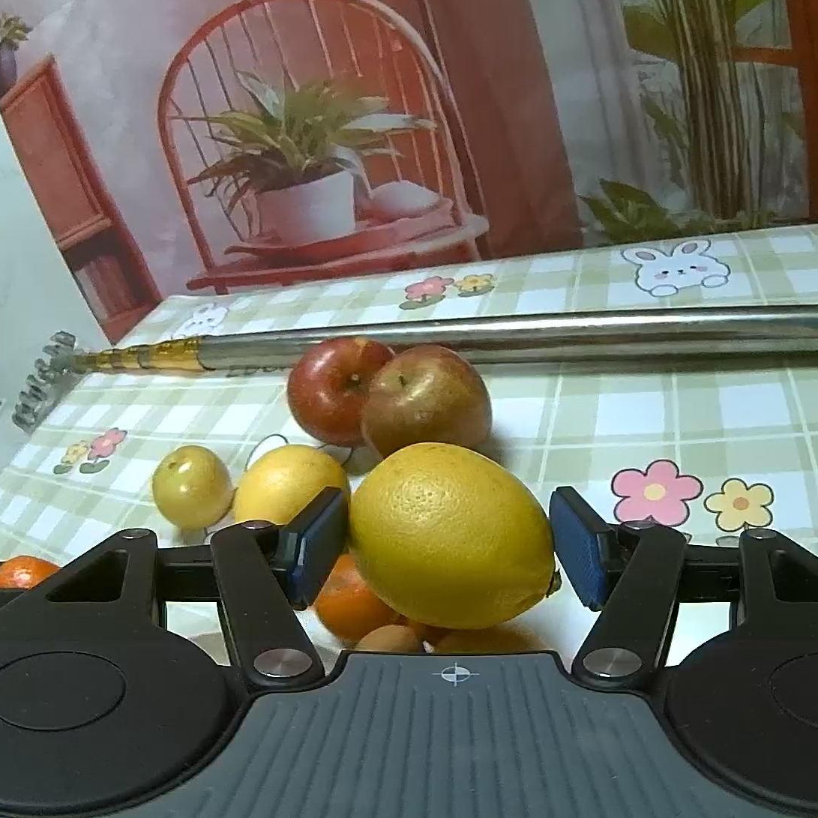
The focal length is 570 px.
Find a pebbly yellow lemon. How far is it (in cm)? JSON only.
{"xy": [450, 532], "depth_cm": 12.5}
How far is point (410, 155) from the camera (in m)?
0.626
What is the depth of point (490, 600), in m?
0.125
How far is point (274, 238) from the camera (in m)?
0.729
